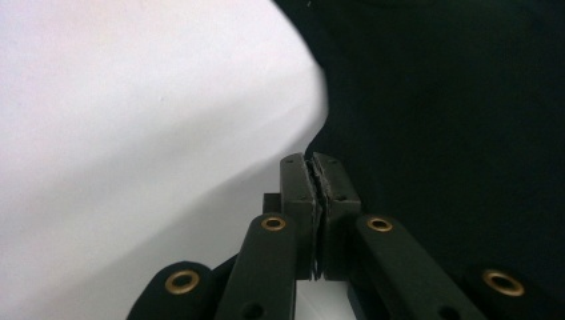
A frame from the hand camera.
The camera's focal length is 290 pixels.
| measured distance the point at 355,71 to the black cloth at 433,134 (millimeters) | 56 |
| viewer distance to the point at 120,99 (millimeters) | 133 |
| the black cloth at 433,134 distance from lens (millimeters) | 157 |
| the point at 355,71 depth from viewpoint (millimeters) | 167 |
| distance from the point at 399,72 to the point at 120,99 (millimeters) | 153 |
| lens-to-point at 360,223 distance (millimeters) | 72 |
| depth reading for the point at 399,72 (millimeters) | 174 |
